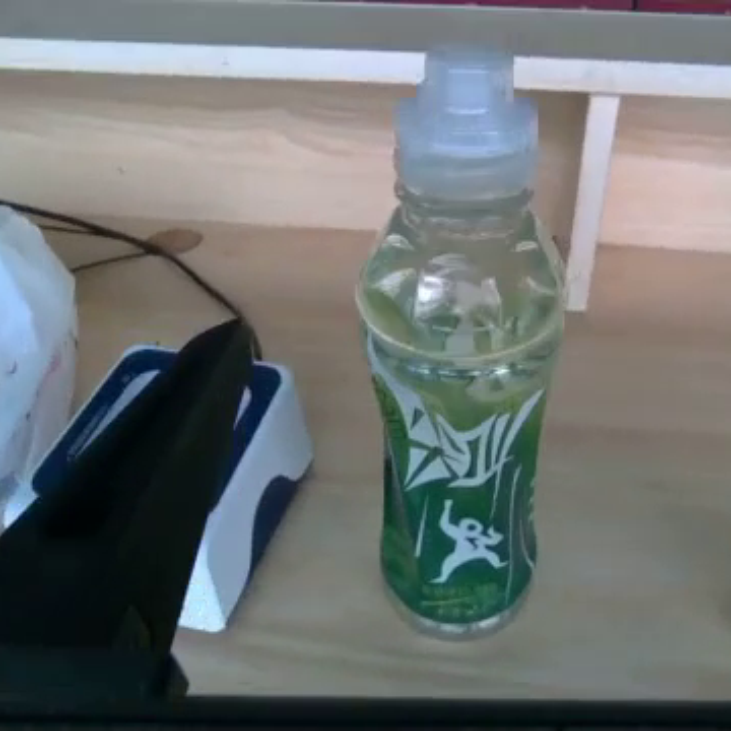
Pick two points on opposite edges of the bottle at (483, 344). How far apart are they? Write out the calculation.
True span: about 6.0 cm
Opposite edges: (364, 344), (559, 344)
Span in the image = 559 - 364 = 195 px
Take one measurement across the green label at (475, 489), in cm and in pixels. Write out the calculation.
True span: about 5.8 cm
Opposite edges: (385, 485), (533, 493)
Span in the image = sqrt((533 - 385)^2 + (493 - 485)^2) = 148 px
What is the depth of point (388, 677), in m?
0.289
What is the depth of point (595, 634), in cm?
30.5
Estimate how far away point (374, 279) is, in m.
0.197
